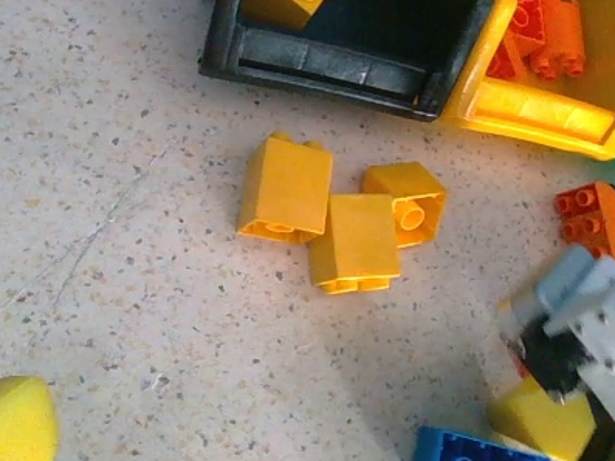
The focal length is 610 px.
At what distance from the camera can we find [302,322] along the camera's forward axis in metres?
0.28

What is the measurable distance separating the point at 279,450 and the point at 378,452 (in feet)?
0.16

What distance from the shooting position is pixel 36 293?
0.25 metres

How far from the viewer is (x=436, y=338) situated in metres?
0.31

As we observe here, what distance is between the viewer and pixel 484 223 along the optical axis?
33.2cm

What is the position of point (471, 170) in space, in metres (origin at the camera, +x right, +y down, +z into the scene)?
(0.093, -0.034, 0.336)

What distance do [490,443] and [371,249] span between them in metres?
0.11

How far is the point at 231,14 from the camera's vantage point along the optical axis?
243 millimetres

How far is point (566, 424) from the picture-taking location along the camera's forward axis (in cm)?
27.5

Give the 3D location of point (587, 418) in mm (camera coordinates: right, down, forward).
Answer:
(125, 84, 265)

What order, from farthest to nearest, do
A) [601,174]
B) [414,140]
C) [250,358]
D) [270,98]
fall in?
[601,174], [414,140], [270,98], [250,358]

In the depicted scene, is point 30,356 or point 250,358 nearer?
point 30,356

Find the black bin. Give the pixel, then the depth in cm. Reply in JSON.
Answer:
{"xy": [315, 70], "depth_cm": 27.2}

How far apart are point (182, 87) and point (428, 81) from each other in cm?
11.7

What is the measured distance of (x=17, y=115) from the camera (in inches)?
10.16

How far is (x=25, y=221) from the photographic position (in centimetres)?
25.2

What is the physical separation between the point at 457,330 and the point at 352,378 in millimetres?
65

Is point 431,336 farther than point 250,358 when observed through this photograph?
Yes
